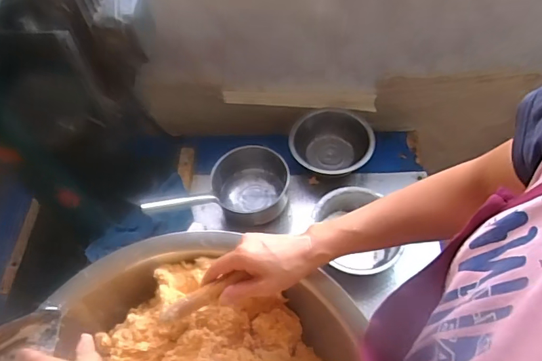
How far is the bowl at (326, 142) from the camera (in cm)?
104.2
